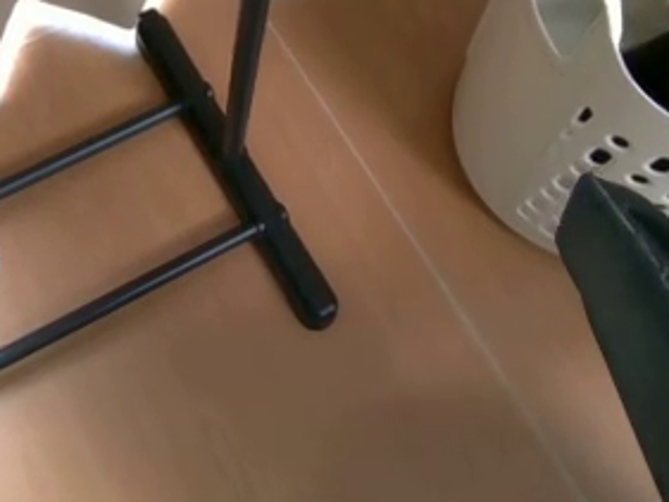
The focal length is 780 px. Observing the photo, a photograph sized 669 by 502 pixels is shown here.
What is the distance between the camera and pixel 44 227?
814 millimetres

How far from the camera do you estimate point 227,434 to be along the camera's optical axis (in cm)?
78.3

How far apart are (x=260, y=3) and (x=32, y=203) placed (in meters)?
0.401

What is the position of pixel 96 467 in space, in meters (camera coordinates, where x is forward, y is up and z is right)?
(0.749, -0.216, -0.237)

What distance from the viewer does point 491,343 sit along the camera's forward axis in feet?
2.832

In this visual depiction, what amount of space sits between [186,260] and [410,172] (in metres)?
0.280

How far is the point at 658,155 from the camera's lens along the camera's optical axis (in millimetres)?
638

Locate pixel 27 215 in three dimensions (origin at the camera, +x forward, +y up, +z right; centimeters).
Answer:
(81.4, 3.9, -33.6)

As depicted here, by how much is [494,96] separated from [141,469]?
505 millimetres

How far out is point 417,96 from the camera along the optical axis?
0.946 meters

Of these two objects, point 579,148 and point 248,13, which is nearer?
point 248,13

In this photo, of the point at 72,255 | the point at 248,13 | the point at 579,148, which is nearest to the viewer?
the point at 248,13

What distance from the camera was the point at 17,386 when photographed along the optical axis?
0.757 metres

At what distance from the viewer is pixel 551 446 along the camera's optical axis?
2.753 ft

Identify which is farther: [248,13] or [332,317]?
[332,317]

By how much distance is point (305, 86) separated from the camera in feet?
3.035

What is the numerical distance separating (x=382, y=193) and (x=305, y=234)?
0.102 metres

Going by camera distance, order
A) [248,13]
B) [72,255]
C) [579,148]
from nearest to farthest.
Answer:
[248,13], [579,148], [72,255]

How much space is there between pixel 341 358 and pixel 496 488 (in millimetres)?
202

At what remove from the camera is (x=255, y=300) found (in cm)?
83.1

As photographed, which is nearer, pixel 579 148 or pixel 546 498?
pixel 579 148

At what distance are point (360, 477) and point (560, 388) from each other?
0.236 m

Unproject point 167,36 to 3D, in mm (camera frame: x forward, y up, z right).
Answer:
(878, 248, -193)
